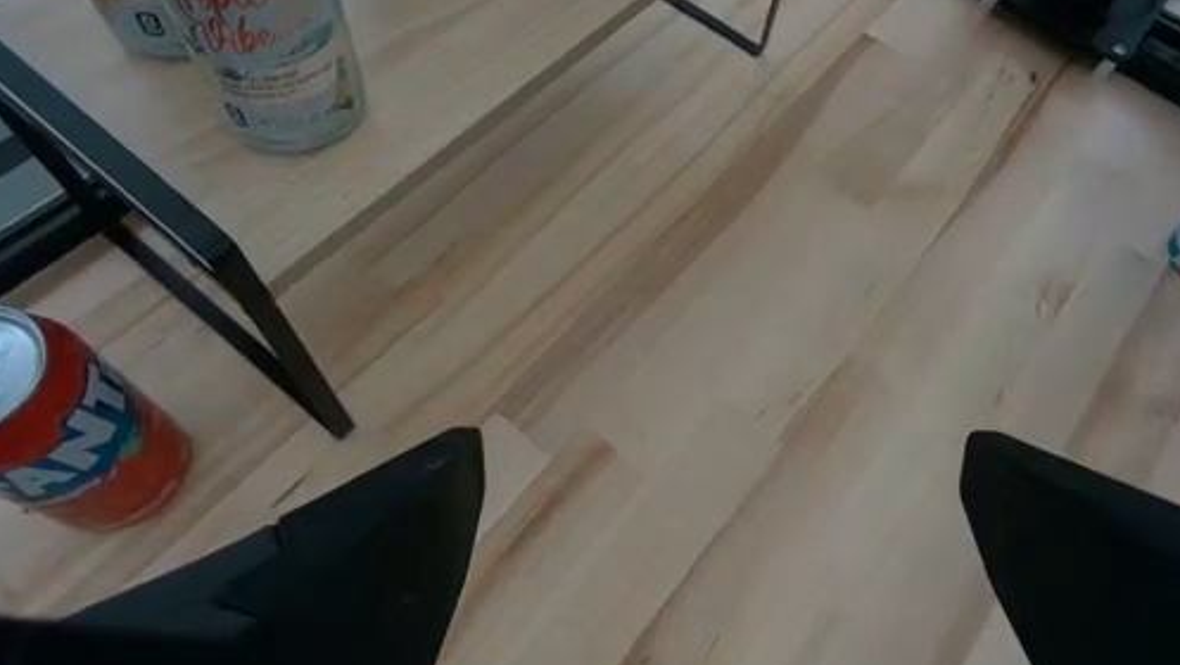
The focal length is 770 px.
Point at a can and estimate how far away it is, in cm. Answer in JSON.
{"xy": [24, 419], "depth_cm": 27.8}
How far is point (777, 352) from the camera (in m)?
0.46
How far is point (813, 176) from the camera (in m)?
0.53
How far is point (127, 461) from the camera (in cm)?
33.0
